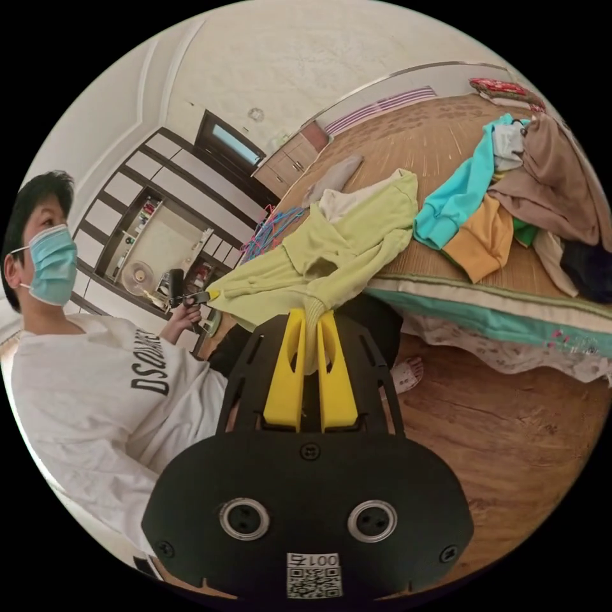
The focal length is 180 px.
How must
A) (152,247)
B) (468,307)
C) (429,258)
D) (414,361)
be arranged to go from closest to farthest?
(468,307)
(429,258)
(414,361)
(152,247)

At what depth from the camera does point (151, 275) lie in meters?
2.539

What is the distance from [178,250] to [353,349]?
408.3 centimetres

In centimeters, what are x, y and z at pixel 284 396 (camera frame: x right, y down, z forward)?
(-0.9, 3.3, 6.7)

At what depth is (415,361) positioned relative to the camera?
69.9 centimetres

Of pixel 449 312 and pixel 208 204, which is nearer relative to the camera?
pixel 449 312

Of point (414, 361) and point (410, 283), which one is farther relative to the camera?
point (414, 361)

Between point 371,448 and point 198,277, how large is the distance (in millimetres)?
3856

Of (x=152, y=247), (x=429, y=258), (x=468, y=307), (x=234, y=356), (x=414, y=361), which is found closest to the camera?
(x=468, y=307)

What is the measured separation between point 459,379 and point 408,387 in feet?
0.760

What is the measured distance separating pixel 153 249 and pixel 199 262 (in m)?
1.013

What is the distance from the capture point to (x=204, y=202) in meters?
2.727

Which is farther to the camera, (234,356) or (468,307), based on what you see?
(234,356)

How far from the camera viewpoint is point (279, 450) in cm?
4.4

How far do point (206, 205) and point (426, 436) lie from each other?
418.9 centimetres

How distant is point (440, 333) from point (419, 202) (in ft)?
1.204

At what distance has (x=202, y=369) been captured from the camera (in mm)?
398

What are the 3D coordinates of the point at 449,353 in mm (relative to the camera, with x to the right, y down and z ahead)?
(626, 179, 631)

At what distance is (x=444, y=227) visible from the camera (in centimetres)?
27.8

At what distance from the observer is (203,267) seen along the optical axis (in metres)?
3.166

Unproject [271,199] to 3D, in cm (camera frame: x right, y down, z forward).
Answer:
(-78.2, -240.4, 334.4)

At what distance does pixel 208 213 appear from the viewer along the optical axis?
2.833 metres

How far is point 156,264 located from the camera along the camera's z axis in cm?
269.8
